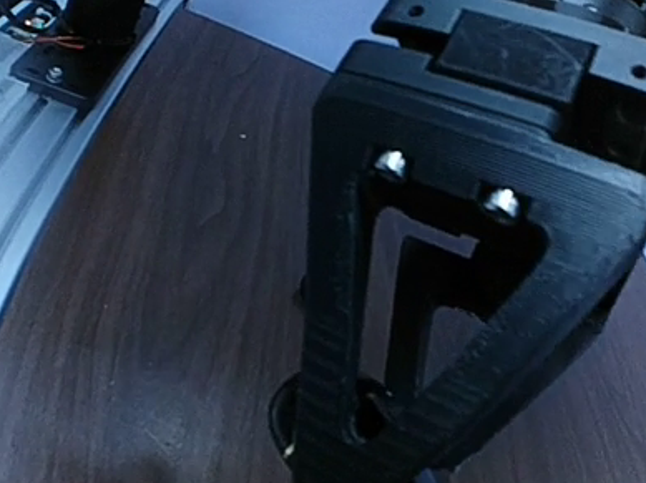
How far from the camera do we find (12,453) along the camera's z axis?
0.639 ft

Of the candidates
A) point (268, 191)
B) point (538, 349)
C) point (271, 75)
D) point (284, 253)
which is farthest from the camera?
point (271, 75)

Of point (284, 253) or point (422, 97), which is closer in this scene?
point (422, 97)

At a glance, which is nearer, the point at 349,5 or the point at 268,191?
the point at 268,191

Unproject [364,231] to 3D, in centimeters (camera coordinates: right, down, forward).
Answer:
(0.8, -0.2, 10.5)

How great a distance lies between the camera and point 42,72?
0.357m

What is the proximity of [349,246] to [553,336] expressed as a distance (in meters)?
0.039

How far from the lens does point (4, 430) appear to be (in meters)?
0.200

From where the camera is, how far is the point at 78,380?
234 mm

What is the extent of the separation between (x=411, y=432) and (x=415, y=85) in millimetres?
61

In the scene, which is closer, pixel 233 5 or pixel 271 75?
pixel 271 75

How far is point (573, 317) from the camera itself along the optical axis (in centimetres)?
8.2

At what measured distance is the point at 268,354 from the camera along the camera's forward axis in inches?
11.70

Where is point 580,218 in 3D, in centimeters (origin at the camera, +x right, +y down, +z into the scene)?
(4.0, -0.4, 8.2)

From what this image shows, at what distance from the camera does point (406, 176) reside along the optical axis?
3.89 inches

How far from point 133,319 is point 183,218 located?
0.285ft

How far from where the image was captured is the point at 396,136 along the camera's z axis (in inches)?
3.86

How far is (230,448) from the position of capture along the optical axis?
0.247 meters

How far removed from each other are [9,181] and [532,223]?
0.295m

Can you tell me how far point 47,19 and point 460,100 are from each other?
433mm

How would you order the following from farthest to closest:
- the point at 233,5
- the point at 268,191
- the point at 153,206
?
the point at 233,5 → the point at 268,191 → the point at 153,206

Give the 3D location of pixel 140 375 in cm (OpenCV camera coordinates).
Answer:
(-8.7, 6.2, 25.1)

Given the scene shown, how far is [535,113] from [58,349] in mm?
229
